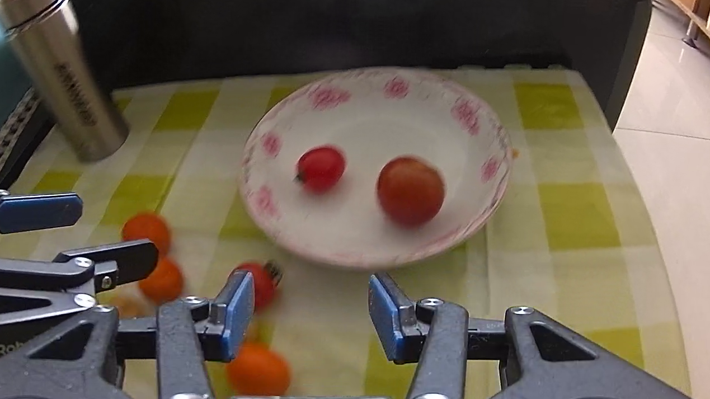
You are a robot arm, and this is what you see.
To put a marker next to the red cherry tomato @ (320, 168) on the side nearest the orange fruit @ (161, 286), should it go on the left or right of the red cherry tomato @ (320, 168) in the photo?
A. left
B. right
A
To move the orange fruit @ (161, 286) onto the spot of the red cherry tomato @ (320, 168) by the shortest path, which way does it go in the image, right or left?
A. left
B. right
B
